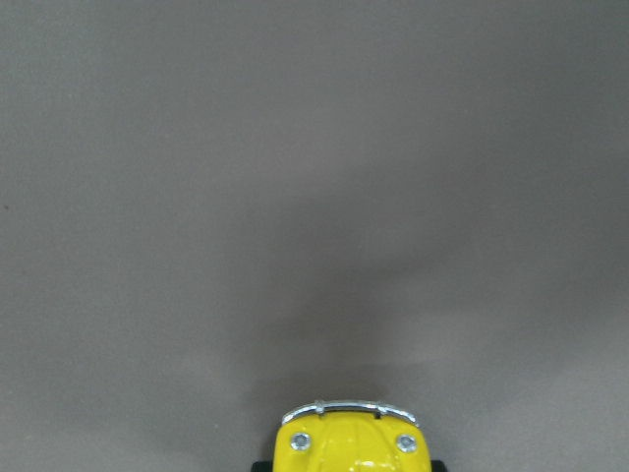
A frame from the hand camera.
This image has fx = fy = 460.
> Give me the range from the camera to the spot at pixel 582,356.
6.4 inches
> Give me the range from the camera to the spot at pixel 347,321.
6.2 inches
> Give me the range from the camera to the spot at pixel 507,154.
6.3 inches
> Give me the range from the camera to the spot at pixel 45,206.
5.8 inches
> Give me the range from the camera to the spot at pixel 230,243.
6.0 inches
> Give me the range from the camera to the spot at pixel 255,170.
6.0 inches
